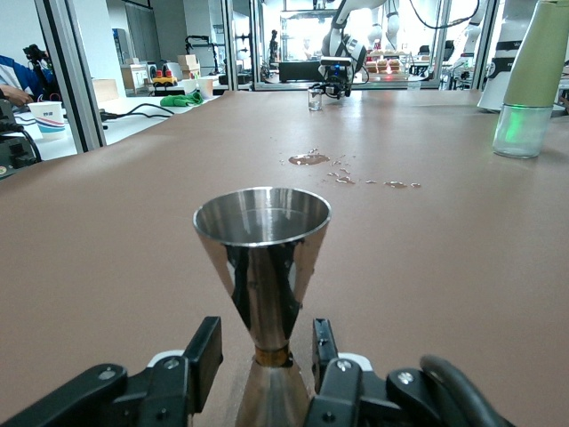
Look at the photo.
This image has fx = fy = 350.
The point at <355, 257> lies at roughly 312 millimetres from the camera.
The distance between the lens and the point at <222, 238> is 132 millimetres.
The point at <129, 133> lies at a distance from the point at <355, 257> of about 785 millimetres.
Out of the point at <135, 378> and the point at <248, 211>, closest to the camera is the point at <135, 378>.
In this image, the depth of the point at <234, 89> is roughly 1692 millimetres.
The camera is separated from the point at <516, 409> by 176 millimetres.
